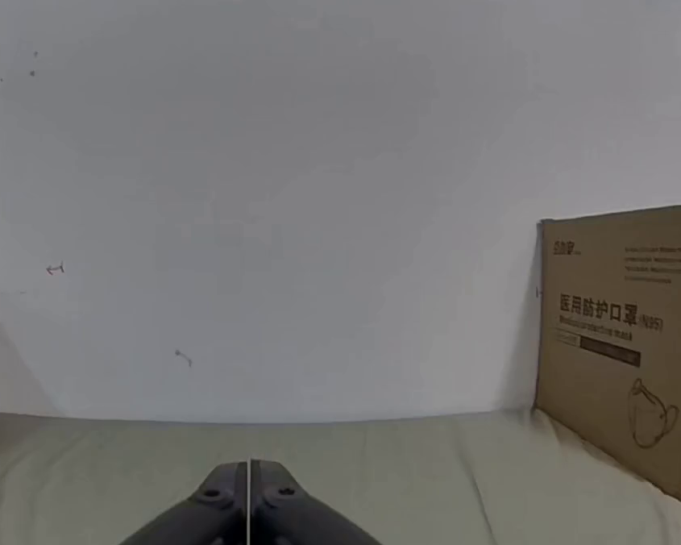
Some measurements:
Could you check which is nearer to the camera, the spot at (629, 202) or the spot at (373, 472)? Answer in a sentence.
The spot at (373, 472) is closer to the camera.

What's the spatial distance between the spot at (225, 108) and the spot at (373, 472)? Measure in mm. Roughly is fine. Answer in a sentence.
That's roughly 884 mm.

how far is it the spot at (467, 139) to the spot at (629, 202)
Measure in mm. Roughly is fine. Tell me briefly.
Best guess: 575 mm.

